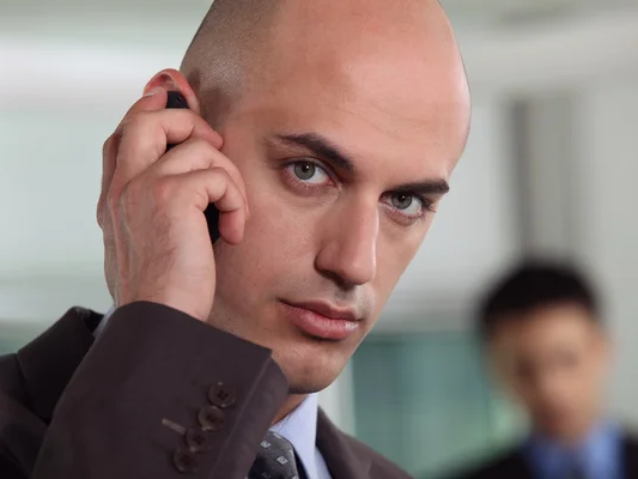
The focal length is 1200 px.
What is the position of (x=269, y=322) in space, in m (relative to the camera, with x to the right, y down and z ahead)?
(-0.04, 0.08, 1.10)

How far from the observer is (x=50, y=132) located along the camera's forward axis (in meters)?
4.52

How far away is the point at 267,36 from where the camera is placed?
1169 millimetres

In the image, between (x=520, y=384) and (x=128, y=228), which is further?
(x=520, y=384)

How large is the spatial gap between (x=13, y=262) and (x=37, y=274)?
4.0 inches

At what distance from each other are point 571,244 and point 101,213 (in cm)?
405

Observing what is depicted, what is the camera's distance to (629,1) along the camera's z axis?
14.6 feet

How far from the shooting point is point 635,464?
3742 millimetres

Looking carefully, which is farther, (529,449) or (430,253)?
(430,253)

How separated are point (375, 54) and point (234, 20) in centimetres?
17

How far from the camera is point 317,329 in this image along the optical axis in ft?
3.57

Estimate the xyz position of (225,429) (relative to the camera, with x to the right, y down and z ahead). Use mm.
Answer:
(-74, 150, 948)

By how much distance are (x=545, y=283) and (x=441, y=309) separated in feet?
4.65

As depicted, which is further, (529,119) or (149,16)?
(529,119)

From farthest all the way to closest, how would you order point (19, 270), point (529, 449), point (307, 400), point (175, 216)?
point (19, 270) → point (529, 449) → point (307, 400) → point (175, 216)

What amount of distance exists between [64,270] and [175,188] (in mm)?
3648

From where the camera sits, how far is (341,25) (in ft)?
3.76

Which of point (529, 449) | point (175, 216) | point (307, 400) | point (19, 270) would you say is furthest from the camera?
point (19, 270)

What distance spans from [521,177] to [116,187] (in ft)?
13.8

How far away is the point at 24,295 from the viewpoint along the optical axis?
4609mm

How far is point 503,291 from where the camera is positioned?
3674 millimetres

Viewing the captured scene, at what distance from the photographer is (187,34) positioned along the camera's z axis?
4418 mm

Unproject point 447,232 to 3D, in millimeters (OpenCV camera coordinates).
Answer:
(538, -28, 5047)
